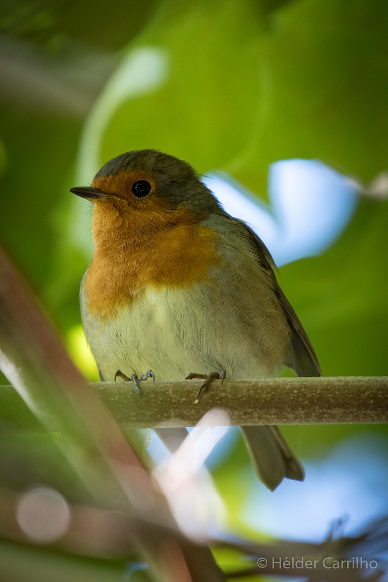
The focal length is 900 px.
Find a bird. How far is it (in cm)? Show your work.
Location: (186, 293)
Edge pixels: (105, 165), (302, 479)
Size in the image = sqrt((302 - 105)^2 + (479 - 165)^2) = 371 px
Real size ≈ 12.0 cm
Distance = focal length * real size / size in the image = 900 * 12.0 / 371 = 29.1 cm
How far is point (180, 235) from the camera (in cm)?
29.4
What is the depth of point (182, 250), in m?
0.289
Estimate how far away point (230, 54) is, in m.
0.266
